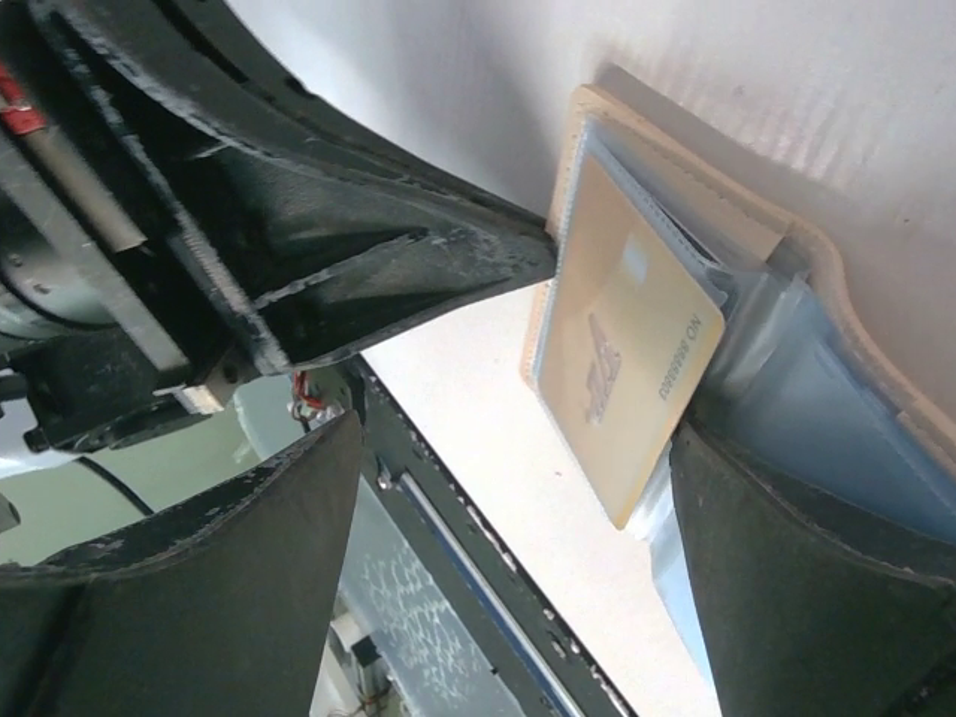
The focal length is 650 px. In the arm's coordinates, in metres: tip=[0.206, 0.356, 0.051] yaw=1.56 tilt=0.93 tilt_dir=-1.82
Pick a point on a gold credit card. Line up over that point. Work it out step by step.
Gold credit card: at (632, 329)
Spot straight below the gripper: (604, 381)
Gap right in the picture ≈ 0.006 m
Gap up in the picture ≈ 0.020 m
Picture right, in the arm's axes = (cos(yaw), sin(yaw)) = (cos(1.56), sin(1.56)) = (0.011, 1.000)
Picture up, in the arm's axes = (-sin(yaw), cos(yaw)) = (-1.000, 0.011)
Move = gap right × picture right + gap up × picture up = 0.006 × (0.011, 1.000) + 0.020 × (-1.000, 0.011) = (-0.020, 0.006) m
Goal = tip + move = (0.206, 0.356) + (-0.020, 0.006) = (0.186, 0.362) m
Length of the move = √((-0.020)² + 0.006²) = 0.021 m
Lined up to begin with (within 0.02 m)? 0.021 ≥ 0.02, so no
